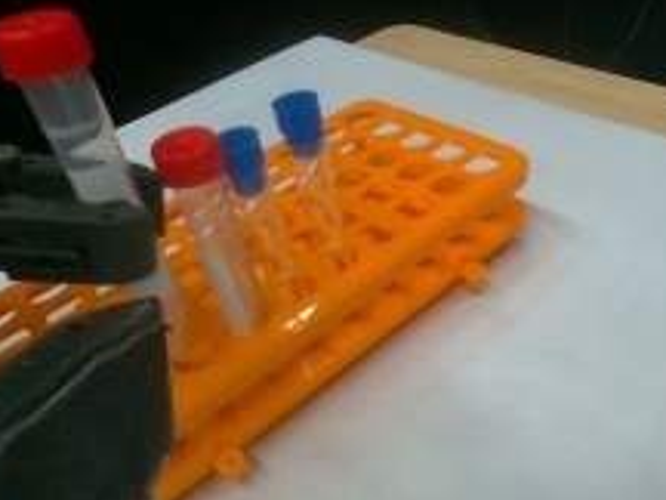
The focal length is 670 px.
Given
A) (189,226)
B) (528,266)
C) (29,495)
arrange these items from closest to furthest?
(29,495)
(189,226)
(528,266)

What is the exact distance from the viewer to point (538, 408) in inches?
10.01

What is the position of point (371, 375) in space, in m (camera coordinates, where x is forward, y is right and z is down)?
(0.289, 0.017, 0.054)

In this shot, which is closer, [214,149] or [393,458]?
[214,149]

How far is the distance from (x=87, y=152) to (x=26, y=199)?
0.88 inches

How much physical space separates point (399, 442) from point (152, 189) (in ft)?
0.428

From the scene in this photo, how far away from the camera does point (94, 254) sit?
0.197m

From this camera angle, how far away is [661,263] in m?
0.303

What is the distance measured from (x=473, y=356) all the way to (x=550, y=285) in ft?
0.188

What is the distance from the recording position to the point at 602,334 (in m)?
0.277

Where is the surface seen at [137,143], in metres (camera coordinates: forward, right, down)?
(0.518, -0.140, -0.077)

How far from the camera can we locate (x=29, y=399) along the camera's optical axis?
67mm

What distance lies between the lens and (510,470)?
0.775ft

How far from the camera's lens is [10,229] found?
19.2 cm

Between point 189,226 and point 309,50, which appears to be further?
point 309,50

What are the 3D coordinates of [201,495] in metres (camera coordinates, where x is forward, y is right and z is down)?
(0.260, -0.049, 0.094)

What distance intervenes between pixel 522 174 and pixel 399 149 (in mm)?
65

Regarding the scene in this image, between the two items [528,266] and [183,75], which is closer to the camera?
[528,266]

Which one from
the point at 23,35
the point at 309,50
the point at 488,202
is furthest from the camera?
the point at 309,50

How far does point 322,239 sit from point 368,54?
0.343 m

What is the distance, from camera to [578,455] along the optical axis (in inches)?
9.20

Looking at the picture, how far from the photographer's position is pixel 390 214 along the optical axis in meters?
0.296

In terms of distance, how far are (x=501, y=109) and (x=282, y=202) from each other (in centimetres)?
20.4
